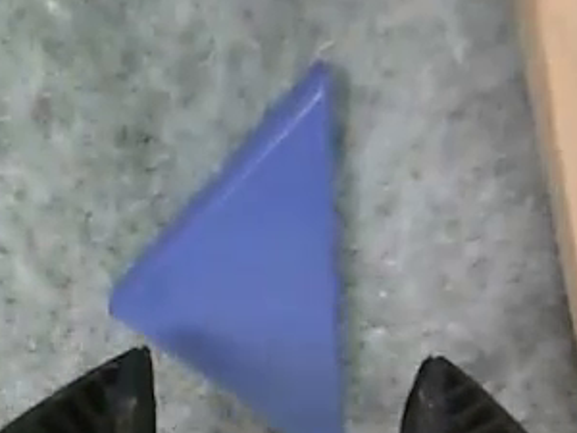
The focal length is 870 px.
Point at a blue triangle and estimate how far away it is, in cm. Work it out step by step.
Pixel: (233, 291)
Edges: (132, 267), (335, 260)
Span in the image = √((335 - 132)² + (267 - 260)²) = 203 px
Actual span ≈ 3.3 cm
Depth = focal length · actual span / span in the image = 870 · 3.3 / 203 = 14.1 cm
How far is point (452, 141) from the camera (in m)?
0.137
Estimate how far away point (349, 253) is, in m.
0.140
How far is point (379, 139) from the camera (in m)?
0.136
